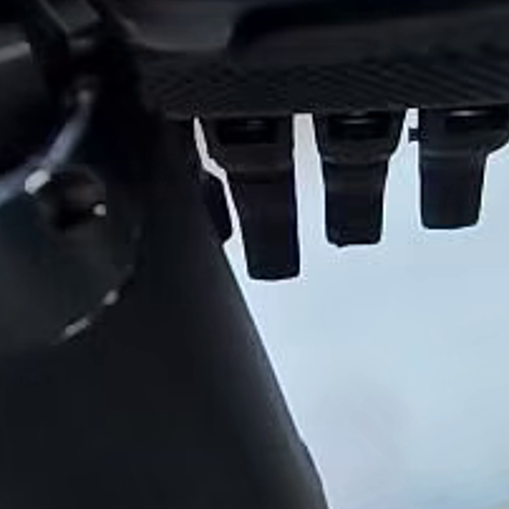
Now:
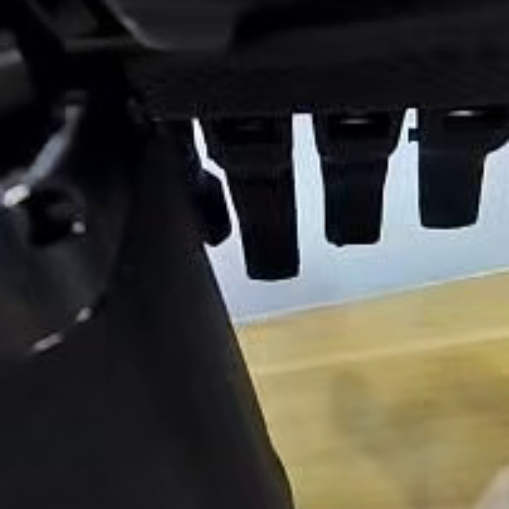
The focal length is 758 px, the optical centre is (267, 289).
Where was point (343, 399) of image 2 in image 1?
out of view
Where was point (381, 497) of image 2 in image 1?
out of view
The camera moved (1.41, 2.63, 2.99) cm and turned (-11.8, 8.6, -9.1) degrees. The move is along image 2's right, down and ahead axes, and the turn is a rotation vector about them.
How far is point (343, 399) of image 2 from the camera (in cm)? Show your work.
Same point in image 1: out of view, so can't triangulate
Estimated depth ≈ 27.4 cm
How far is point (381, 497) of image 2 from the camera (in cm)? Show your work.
Same point in image 1: out of view, so can't triangulate
Estimated depth ≈ 25.6 cm
